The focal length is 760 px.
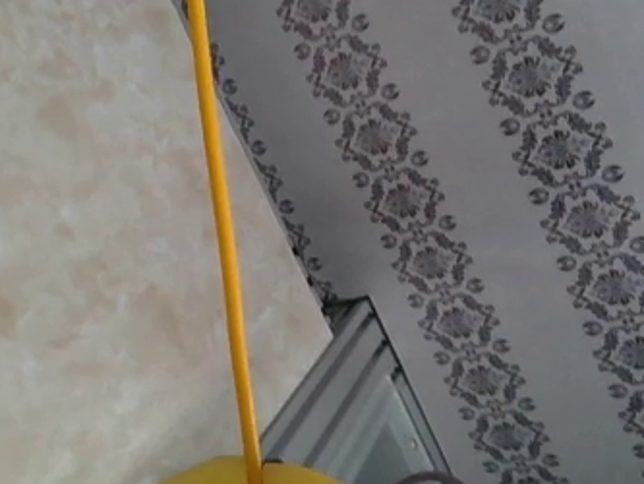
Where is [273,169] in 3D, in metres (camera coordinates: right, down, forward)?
(-0.044, -0.065, 0.685)

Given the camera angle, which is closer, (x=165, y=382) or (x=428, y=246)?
(x=165, y=382)

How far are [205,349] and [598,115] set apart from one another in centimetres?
32.5

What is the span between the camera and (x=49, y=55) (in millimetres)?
446

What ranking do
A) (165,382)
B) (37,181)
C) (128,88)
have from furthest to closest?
(128,88) > (165,382) > (37,181)

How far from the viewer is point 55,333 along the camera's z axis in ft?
1.306

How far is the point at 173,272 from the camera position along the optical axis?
19.32 inches

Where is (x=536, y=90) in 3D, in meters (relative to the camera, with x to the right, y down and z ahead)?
(0.157, -0.112, 0.573)

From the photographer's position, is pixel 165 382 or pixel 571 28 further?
pixel 571 28

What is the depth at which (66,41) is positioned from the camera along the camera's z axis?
46.2 centimetres

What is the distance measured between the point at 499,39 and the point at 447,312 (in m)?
0.236

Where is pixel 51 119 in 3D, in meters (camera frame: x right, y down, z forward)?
(-0.159, -0.072, 0.435)

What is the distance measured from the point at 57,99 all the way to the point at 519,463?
516mm

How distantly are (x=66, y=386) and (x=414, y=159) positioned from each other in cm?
34.7

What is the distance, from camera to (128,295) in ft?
1.480

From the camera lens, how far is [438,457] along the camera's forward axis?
2.402 ft

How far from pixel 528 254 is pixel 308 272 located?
19.9 cm

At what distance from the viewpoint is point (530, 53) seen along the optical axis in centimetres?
56.4

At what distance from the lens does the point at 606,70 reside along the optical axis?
550mm

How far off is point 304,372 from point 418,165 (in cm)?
19.2

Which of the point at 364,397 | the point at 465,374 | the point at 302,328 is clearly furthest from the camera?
the point at 465,374

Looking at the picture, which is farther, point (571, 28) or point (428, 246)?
point (428, 246)

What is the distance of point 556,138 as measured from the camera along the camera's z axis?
0.582m
